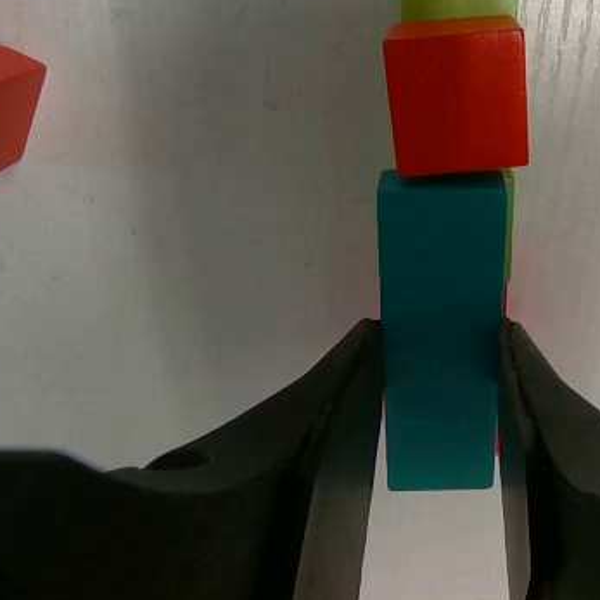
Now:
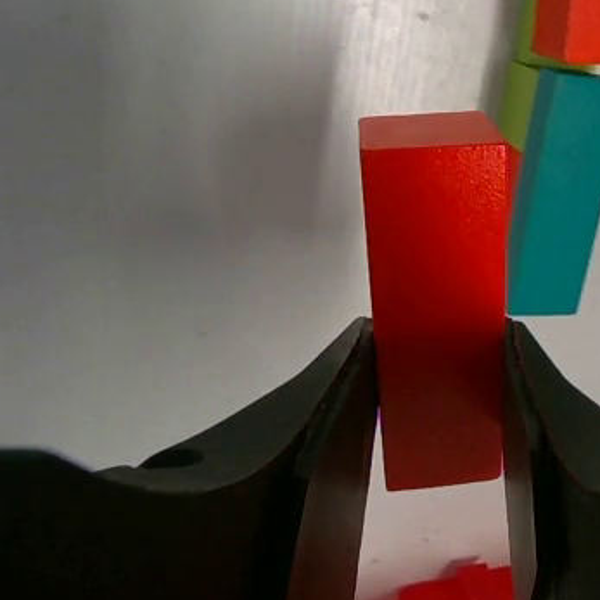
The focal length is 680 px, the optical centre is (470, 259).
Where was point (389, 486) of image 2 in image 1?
moved
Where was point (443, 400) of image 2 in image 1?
moved
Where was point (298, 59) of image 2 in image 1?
[127, 176]
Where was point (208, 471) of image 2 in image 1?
on the gripper
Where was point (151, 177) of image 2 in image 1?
[2, 315]
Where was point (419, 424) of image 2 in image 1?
moved
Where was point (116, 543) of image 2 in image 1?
on the gripper
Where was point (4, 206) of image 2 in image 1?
out of view
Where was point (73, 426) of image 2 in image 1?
out of view
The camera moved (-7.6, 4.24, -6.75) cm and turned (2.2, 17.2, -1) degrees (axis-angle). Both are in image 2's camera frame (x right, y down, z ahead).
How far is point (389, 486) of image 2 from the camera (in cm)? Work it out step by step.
Match in image 1: it moved, so can't triangulate
Depth ≈ 14.3 cm
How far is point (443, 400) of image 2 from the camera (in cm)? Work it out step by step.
Match in image 1: it moved, so can't triangulate
Depth ≈ 13.6 cm
